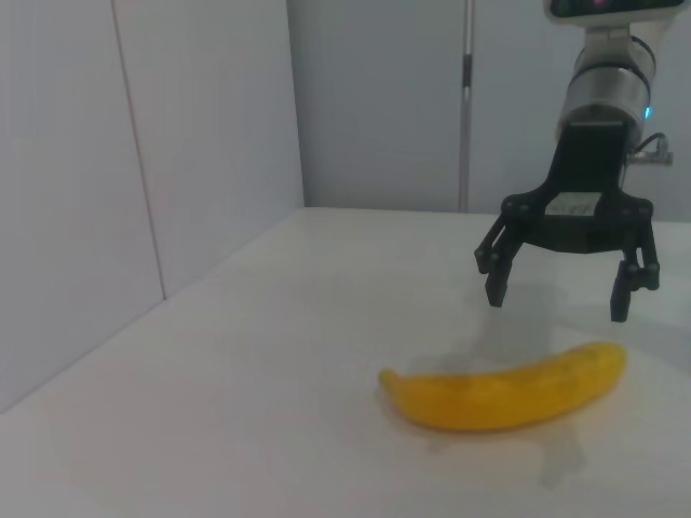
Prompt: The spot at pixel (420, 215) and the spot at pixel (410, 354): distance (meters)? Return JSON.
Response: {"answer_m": 0.384}

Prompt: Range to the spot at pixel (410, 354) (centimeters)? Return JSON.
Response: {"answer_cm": 53.8}

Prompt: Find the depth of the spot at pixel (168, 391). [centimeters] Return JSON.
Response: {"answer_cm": 51.1}

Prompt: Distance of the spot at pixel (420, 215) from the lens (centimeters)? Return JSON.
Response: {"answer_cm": 89.2}

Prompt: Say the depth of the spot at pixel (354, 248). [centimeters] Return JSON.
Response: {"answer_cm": 78.5}

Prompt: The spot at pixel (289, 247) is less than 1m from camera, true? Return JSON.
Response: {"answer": true}

